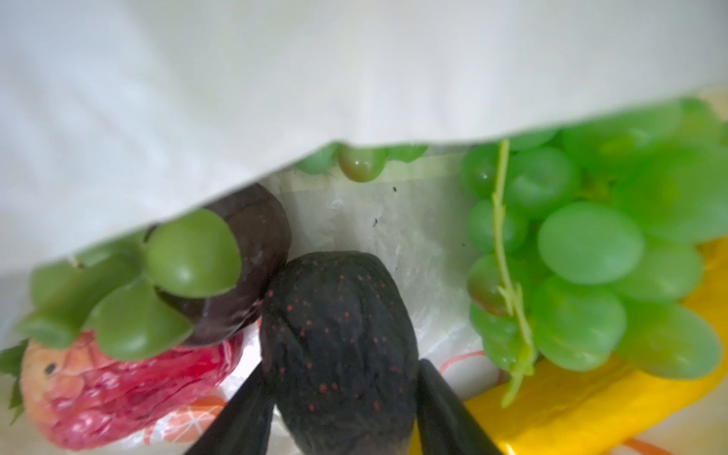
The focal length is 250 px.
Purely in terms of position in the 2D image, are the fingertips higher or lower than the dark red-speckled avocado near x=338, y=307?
lower
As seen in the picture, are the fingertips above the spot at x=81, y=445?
yes
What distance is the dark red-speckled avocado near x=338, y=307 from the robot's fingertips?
about 37 mm
